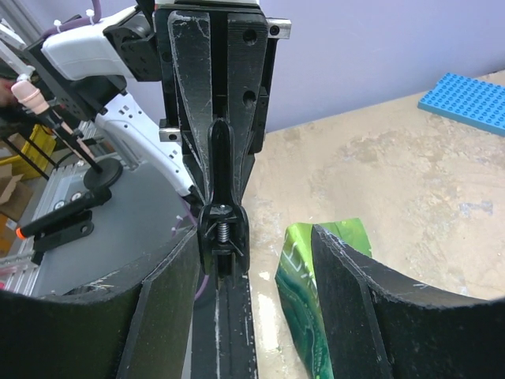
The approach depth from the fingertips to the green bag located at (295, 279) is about 0.089 metres.
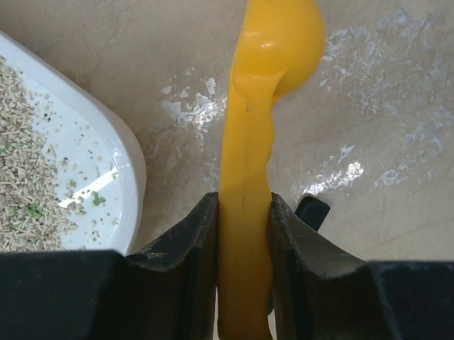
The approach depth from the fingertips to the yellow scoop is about 0.046 metres.
